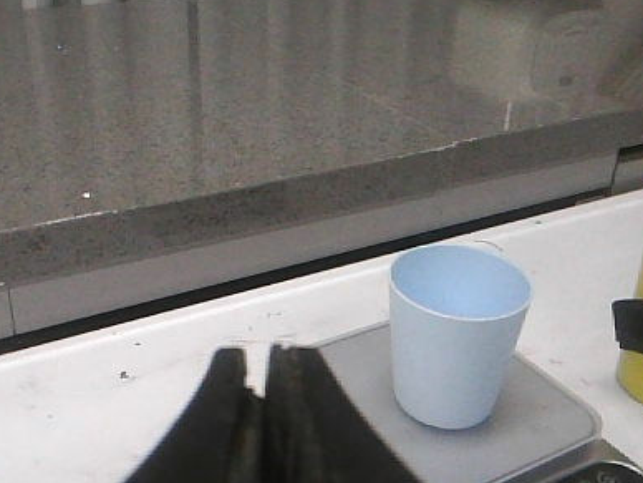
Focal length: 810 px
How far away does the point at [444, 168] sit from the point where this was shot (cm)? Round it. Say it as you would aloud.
seventy centimetres

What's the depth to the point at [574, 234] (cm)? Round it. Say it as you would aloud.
seventy-six centimetres

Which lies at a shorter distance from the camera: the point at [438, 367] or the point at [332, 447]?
the point at [332, 447]

